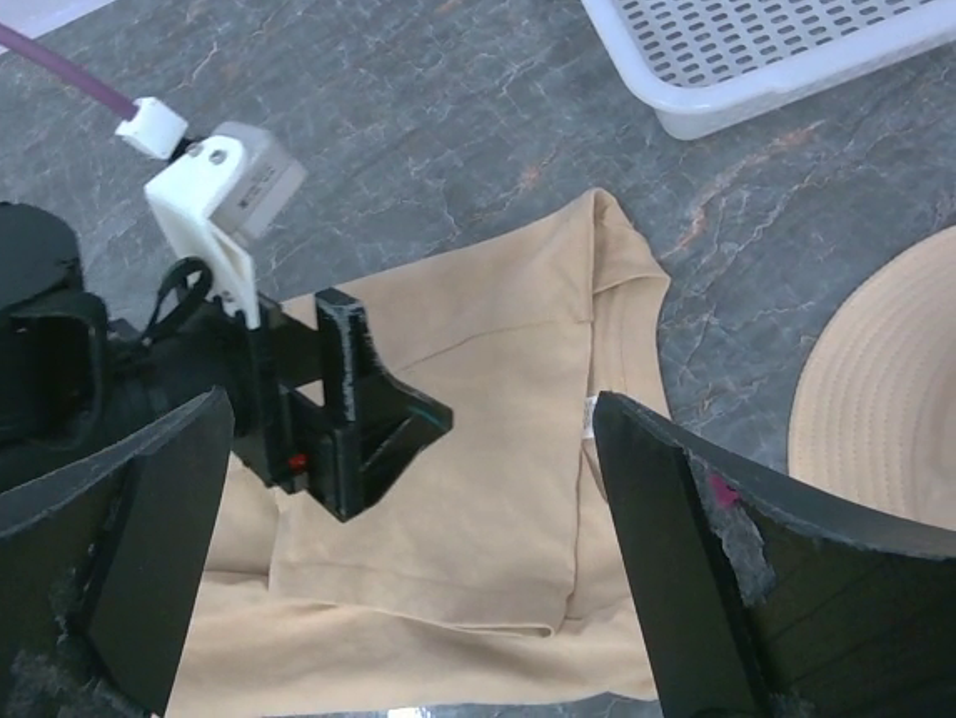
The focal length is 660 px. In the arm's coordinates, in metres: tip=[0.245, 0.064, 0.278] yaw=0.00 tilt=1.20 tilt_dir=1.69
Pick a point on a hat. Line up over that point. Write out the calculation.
Hat: pixel (873, 426)
Where the gripper would land: (542, 485)
Offset right in the image: about 0.174 m
Offset up in the image: about 0.023 m
Image right, in the arm's axes = (cos(yaw), sin(yaw)) = (cos(0.00), sin(0.00)) = (1.000, 0.000)
Image up, in the arm's axes = (-sin(yaw), cos(yaw)) = (0.000, 1.000)
Move = offset right * image right + offset up * image up = 0.174 * (1.000, 0.000) + 0.023 * (0.000, 1.000) = (0.174, 0.023) m
New position = tip + move = (0.245, 0.064) + (0.174, 0.023) = (0.419, 0.087) m
Length of the move = sqrt(0.174^2 + 0.023^2) = 0.176 m
Lined up before moving (within 0.02 m)? 0.176 >= 0.02, so no
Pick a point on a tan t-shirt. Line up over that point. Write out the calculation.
Tan t-shirt: pixel (476, 588)
Where the gripper would land: (542, 485)
Offset right in the image: about -0.043 m
Offset up in the image: about -0.058 m
Image right, in the arm's axes = (cos(yaw), sin(yaw)) = (cos(0.00), sin(0.00)) = (1.000, 0.000)
Image up, in the arm's axes = (-sin(yaw), cos(yaw)) = (0.000, 1.000)
Move = offset right * image right + offset up * image up = -0.043 * (1.000, 0.000) + (-0.058) * (0.000, 1.000) = (-0.043, -0.058) m
New position = tip + move = (0.245, 0.064) + (-0.043, -0.058) = (0.202, 0.006) m
Length of the move = sqrt((-0.043)^2 + (-0.058)^2) = 0.072 m
Lined up before moving (within 0.02 m)? 0.072 >= 0.02, so no
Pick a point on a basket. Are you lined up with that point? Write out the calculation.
Basket: pixel (728, 17)
Where the gripper would land: (542, 485)
Offset right in the image: about 0.147 m
Offset up in the image: about 0.304 m
Image right, in the arm's axes = (cos(yaw), sin(yaw)) = (cos(0.00), sin(0.00)) = (1.000, 0.000)
Image up, in the arm's axes = (-sin(yaw), cos(yaw)) = (0.000, 1.000)
Move = offset right * image right + offset up * image up = 0.147 * (1.000, 0.000) + 0.304 * (0.000, 1.000) = (0.147, 0.304) m
New position = tip + move = (0.245, 0.064) + (0.147, 0.304) = (0.392, 0.368) m
Length of the move = sqrt(0.147^2 + 0.304^2) = 0.338 m
Lined up (within 0.02 m)? 0.338 >= 0.02, so no
